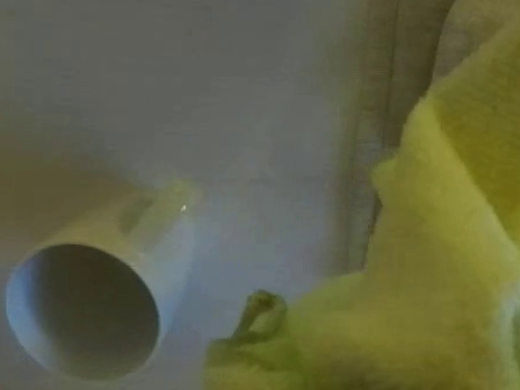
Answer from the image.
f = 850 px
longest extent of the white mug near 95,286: 11.7 centimetres.
